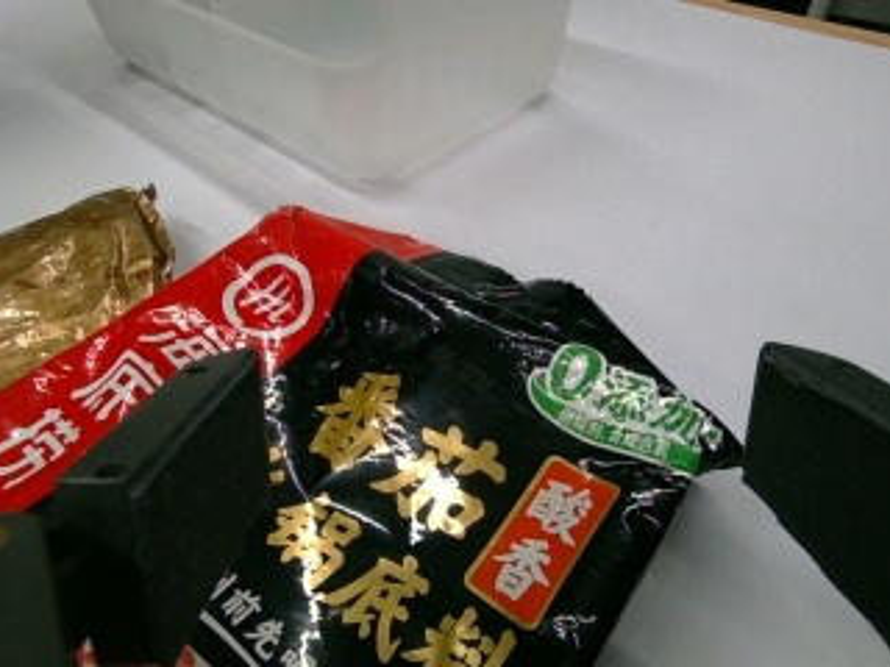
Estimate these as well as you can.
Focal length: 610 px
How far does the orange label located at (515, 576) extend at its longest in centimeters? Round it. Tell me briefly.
Best guess, 3cm.
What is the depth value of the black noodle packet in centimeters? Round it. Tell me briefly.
Roughly 13cm.
